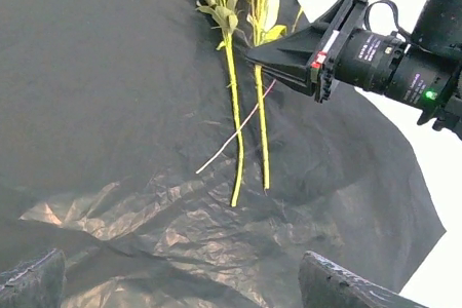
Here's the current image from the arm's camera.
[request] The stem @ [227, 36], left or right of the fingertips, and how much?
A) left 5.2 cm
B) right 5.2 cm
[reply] B)
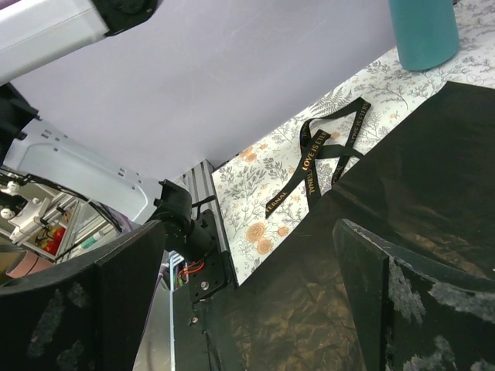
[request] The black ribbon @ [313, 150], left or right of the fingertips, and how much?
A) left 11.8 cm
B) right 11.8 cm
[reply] B)
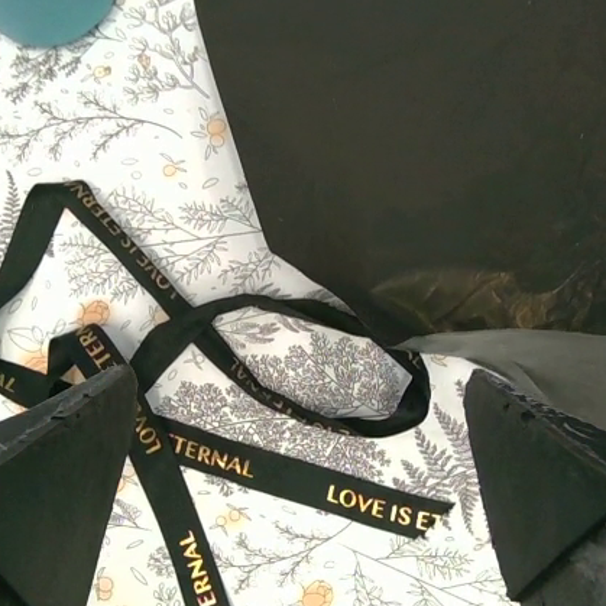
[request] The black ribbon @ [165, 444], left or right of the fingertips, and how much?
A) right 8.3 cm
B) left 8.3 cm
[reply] B)
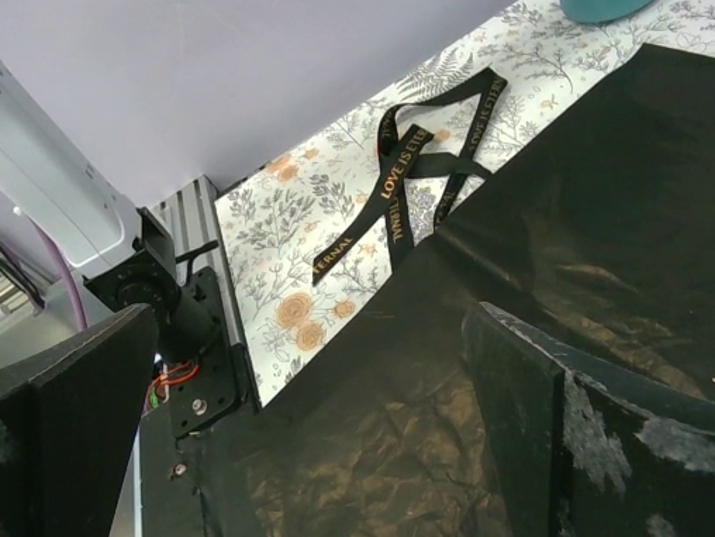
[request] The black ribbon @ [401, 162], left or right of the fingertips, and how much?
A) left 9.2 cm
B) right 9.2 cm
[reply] B)
